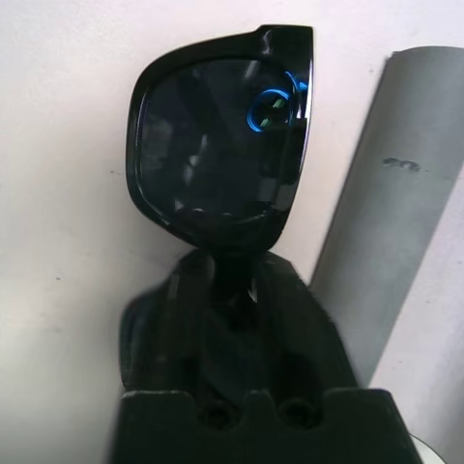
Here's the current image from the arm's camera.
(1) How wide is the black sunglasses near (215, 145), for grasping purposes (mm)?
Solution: 52 millimeters
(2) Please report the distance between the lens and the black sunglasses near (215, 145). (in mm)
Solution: 112 millimeters
